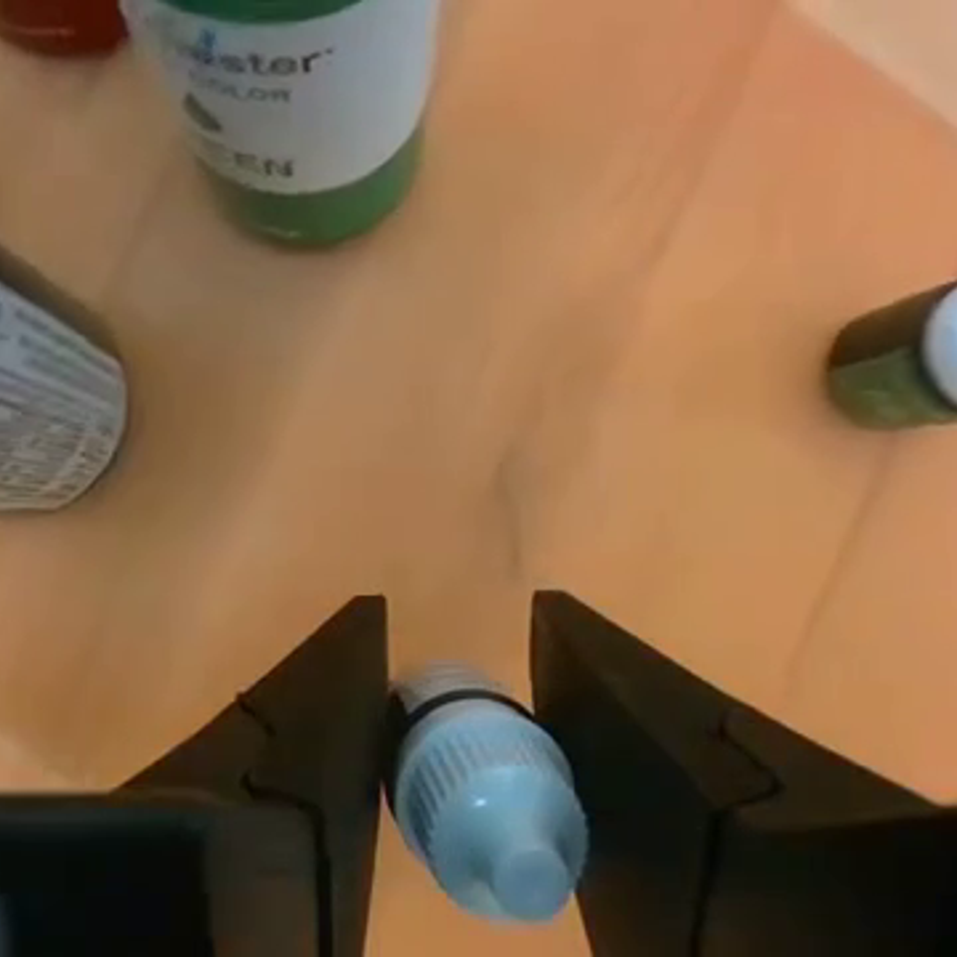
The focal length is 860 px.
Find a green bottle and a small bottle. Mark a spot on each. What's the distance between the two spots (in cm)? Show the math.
Green bottle: pixel (293, 110), depth ≈ 9.8 cm
Small bottle: pixel (471, 801), depth ≈ 7.8 cm
Offset across the image ≈ 7.4 cm
Depth offset = 9.8 - 7.8 = 2.0 cm
Total distance = sqrt(offset across the image^2 + depth offset^2) = sqrt(7.4^2 + 2.0^2) = 7.7 cm
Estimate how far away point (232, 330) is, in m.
0.145
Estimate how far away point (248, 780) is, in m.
0.061
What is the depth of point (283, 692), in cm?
7.7
